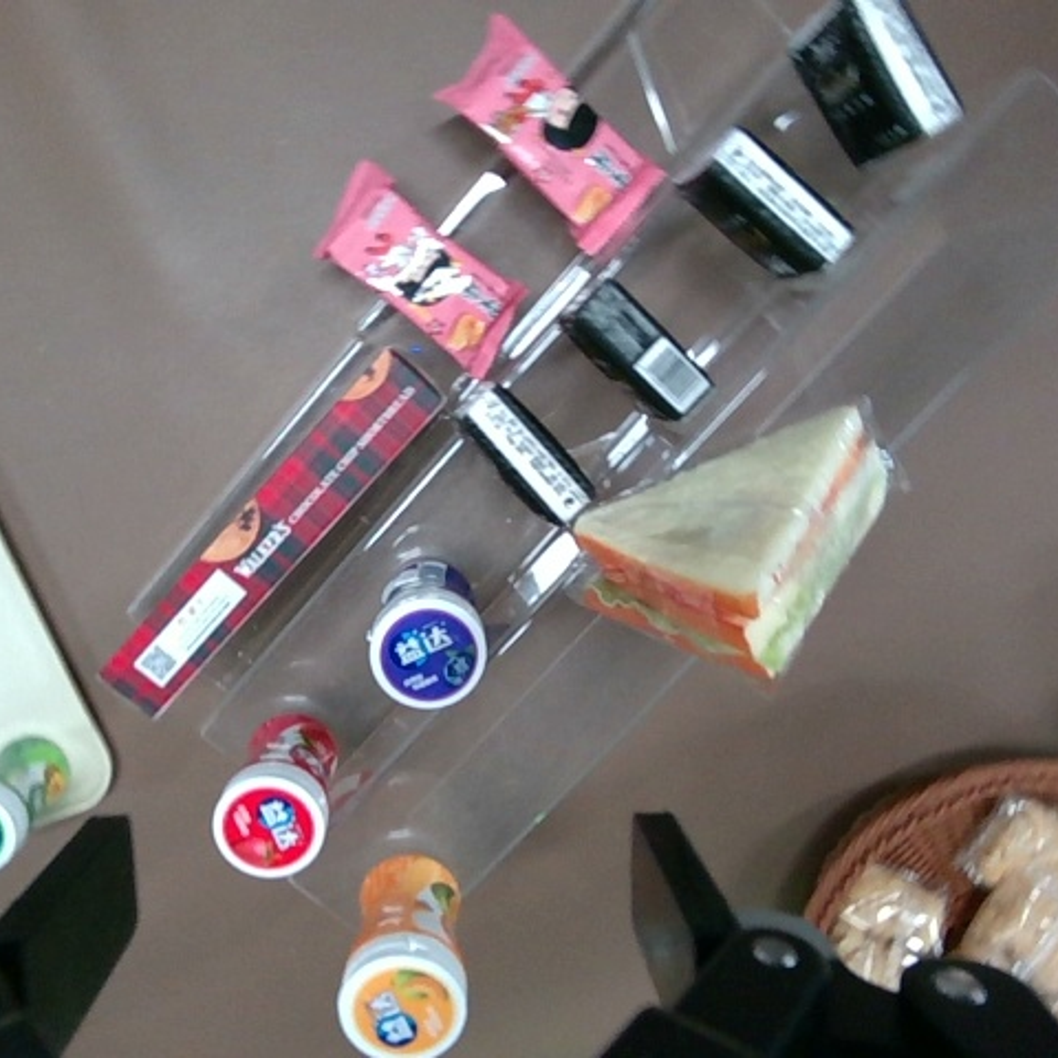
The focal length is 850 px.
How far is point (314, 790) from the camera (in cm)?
41.8
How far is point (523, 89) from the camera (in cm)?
44.4
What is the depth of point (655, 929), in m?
0.122
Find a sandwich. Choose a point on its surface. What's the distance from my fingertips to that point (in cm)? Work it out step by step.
Where the fingertips would meet: pixel (391, 822), depth ≈ 15.5 cm
Sandwich: pixel (721, 560), depth ≈ 31.7 cm
Ahead = object depth − fingertip depth = 31.7 − 15.5 = 16.2 cm
Right of the fingertips ≈ 11.3 cm
Down from the fingertips ≈ -4.2 cm
Straight-line distance = √(ahead² + right² + down²) = √(16.2² + 11.3² + (-4.2)²) = 20.2 cm
